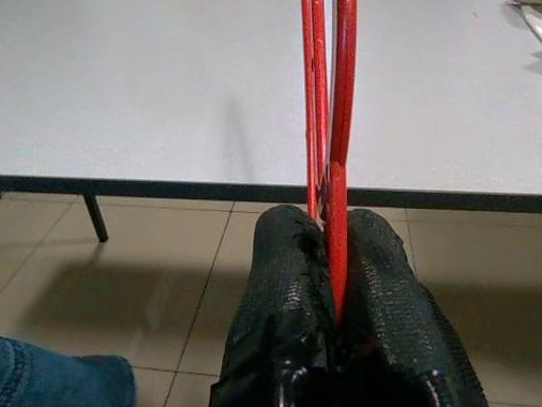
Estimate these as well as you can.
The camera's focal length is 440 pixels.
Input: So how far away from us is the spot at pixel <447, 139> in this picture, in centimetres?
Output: About 31.6 cm.
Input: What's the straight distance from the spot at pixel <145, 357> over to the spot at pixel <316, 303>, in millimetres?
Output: About 1058 mm apart.
